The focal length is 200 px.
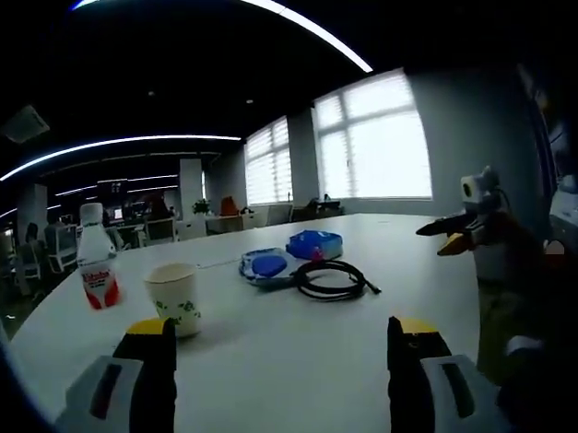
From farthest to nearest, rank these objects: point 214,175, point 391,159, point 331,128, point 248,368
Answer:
point 214,175 > point 331,128 > point 391,159 > point 248,368

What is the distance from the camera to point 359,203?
271.7cm

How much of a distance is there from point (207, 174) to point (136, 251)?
18.057 ft

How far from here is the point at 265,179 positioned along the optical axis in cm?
449.8

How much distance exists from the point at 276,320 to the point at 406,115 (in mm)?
2769

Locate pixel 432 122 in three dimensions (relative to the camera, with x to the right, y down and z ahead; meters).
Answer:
(1.737, -1.171, 1.682)

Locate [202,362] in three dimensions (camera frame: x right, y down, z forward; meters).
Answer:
(-0.092, 0.152, 0.147)

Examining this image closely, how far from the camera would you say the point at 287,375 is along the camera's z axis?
0.136m

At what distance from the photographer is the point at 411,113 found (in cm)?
191.0

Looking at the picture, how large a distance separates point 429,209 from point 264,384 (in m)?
2.457

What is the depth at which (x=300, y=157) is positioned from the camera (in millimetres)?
3512

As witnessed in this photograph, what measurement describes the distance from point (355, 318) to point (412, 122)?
265.8 cm

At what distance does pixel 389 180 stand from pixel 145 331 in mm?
2751

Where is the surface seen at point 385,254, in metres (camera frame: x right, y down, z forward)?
(0.263, 0.101, 0.476)

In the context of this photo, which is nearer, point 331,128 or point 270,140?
point 331,128

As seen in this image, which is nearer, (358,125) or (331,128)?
(358,125)

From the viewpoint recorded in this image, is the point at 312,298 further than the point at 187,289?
Yes

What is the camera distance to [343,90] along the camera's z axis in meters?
2.670

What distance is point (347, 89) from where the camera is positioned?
261.4cm

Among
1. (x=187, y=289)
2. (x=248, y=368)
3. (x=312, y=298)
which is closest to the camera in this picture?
(x=248, y=368)

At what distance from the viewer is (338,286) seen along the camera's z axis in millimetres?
324

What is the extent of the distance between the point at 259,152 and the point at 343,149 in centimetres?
237.0

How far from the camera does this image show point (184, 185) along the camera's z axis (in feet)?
16.314
